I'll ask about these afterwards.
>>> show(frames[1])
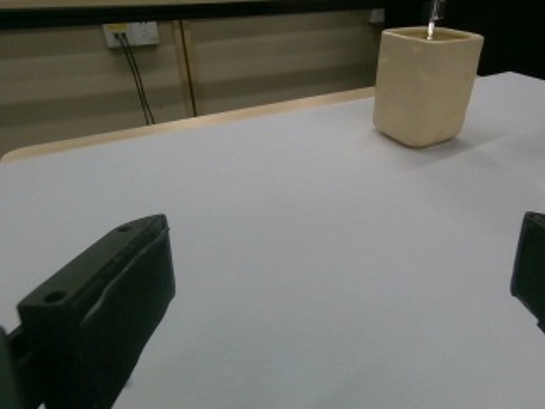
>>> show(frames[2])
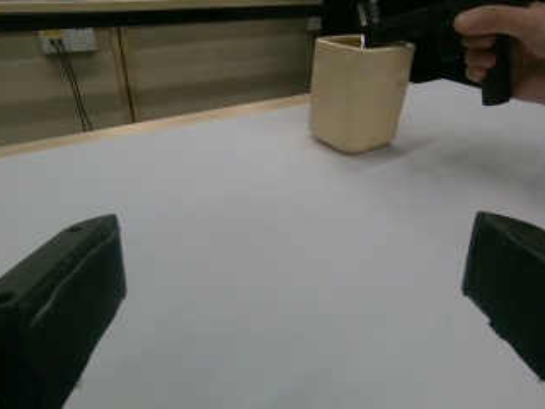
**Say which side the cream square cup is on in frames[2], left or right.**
right

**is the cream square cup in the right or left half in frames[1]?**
right

